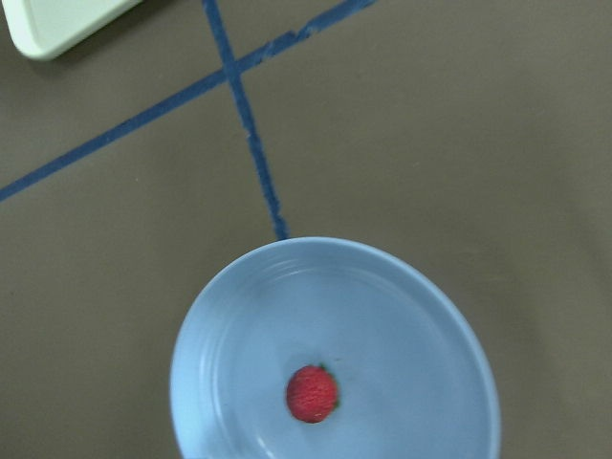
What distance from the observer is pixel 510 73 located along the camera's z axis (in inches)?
9.52

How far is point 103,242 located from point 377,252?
21.5cm

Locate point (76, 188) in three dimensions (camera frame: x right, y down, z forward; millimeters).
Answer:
(-179, -30, 344)

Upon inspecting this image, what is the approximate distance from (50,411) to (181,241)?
0.618 feet

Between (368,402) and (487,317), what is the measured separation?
0.087 m

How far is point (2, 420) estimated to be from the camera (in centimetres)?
37.5

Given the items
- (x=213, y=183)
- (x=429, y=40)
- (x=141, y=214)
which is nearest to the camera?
(x=429, y=40)

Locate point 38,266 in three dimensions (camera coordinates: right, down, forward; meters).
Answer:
(-0.218, 0.031, 0.358)

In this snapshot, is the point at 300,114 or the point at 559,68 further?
the point at 300,114

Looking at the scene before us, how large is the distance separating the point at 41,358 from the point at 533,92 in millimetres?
401

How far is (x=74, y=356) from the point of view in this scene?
0.348 metres

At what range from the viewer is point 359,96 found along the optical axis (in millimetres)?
270

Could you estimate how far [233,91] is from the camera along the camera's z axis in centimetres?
29.7

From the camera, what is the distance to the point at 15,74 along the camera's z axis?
36.3 centimetres

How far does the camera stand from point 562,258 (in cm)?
23.3

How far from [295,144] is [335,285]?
0.306ft

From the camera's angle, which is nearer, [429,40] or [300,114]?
[429,40]

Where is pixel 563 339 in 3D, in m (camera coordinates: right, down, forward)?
(0.135, 0.059, 0.232)

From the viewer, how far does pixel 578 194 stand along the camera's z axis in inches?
9.12

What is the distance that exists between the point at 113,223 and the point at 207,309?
0.364 ft

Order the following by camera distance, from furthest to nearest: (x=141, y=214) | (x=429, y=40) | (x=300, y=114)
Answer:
1. (x=141, y=214)
2. (x=300, y=114)
3. (x=429, y=40)

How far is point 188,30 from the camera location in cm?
30.8

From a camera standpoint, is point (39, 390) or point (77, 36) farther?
point (39, 390)
